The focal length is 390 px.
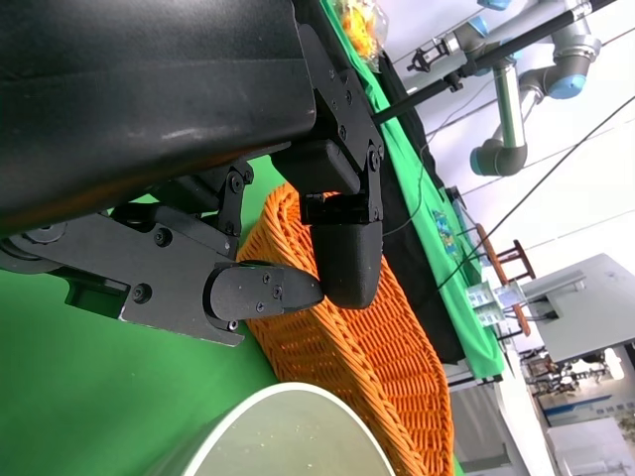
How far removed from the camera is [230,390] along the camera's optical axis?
27.3 cm

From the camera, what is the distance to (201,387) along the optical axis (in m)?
0.25

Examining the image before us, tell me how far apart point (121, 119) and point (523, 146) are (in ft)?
4.73

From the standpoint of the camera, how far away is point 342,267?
15.4 cm

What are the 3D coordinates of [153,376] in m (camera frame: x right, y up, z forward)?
(-0.100, -0.081, 0.226)

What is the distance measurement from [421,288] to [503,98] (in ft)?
2.46

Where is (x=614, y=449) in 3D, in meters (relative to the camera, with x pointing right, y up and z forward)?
(4.095, -2.979, 5.426)

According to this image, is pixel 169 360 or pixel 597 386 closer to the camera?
pixel 169 360

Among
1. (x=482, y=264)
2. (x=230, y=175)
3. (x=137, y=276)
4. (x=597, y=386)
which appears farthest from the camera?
(x=597, y=386)

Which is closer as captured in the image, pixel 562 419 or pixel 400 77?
pixel 400 77

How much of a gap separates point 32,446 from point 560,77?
1.64m

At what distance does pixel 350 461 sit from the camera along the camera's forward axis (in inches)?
9.57

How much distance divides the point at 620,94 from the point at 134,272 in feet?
6.33

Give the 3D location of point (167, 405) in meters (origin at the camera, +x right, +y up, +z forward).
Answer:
(-0.092, -0.097, 0.226)

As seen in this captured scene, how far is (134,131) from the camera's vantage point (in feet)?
0.21

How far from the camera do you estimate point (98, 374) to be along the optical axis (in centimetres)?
19.9

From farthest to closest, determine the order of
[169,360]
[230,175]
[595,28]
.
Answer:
[595,28] → [169,360] → [230,175]

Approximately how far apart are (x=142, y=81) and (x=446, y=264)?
0.90 metres

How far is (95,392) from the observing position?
19.5 centimetres

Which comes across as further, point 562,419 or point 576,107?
point 562,419

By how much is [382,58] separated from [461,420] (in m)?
2.88

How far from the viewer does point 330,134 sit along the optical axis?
0.12 m

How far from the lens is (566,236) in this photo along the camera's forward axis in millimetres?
1684
